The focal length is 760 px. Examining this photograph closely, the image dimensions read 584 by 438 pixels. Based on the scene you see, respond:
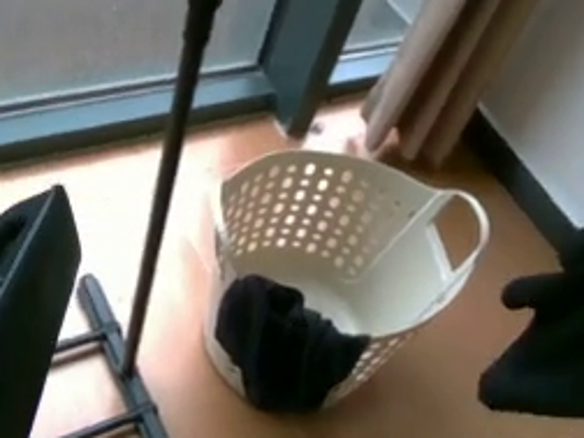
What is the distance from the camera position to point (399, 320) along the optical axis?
4.367 ft

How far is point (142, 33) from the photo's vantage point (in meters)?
1.533

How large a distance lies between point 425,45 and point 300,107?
30.9cm

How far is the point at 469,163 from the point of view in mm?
1870

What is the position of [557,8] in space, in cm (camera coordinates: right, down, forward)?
(56.8, -45.3, 163.4)

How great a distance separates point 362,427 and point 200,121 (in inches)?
29.62

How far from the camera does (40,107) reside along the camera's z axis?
151.3 cm

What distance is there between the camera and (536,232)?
179.2cm

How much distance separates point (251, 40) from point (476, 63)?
0.497 metres

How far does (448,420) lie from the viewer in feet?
4.648

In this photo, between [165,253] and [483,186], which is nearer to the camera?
[165,253]

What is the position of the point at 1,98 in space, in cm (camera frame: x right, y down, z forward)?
(-56.3, -23.3, 147.7)

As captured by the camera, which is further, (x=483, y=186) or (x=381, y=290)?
(x=483, y=186)

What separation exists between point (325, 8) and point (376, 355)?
2.391 ft

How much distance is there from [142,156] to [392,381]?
69.2 cm

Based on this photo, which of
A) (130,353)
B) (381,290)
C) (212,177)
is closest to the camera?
(130,353)

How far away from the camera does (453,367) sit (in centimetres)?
149.4

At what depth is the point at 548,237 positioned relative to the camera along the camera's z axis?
1.778m

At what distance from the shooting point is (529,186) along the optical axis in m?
1.786

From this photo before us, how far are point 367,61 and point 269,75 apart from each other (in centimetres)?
27.7

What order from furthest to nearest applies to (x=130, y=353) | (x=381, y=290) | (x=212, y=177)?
1. (x=212, y=177)
2. (x=381, y=290)
3. (x=130, y=353)

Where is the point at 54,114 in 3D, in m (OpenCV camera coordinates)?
(-0.471, -0.206, 1.511)

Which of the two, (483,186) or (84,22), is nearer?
(84,22)
